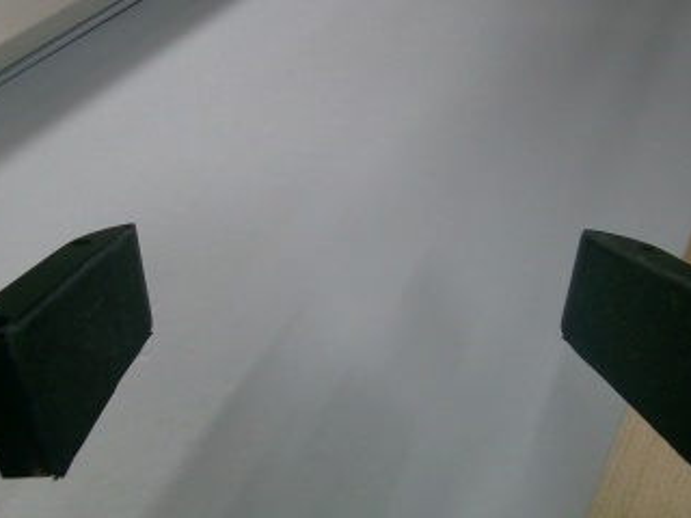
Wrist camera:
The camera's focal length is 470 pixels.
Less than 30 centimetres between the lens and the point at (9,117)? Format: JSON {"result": true}
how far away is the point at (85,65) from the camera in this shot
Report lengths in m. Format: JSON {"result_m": 0.210}
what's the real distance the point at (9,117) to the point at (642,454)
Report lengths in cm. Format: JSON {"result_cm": 25.5}
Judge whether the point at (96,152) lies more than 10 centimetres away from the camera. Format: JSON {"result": true}
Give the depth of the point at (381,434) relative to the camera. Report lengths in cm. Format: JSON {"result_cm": 12.7}
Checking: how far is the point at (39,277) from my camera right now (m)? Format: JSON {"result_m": 0.073}
